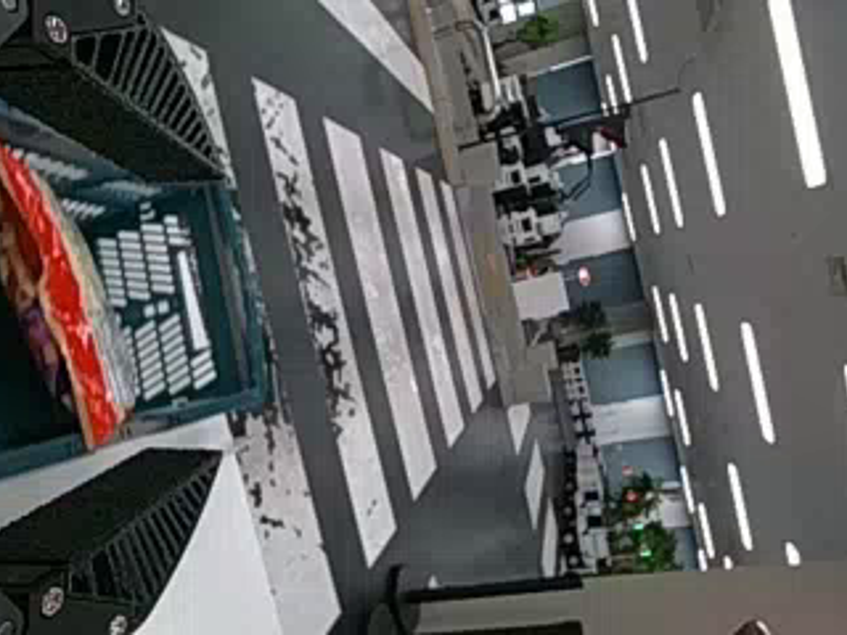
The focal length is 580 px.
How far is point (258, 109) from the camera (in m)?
2.488
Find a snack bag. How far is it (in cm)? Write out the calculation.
Pixel: (43, 260)
Edge pixels: (12, 302), (95, 266)
Apparent span = sqrt((95 - 12)^2 + (302 - 266)^2) = 90 px
True span: about 5.1 cm
Depth = focal length * true span / apparent span = 580 * 5.1 / 90 = 32.9 cm
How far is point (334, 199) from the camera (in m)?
3.115
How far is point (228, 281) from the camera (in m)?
0.481
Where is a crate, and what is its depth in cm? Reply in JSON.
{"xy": [197, 250], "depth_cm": 49.5}
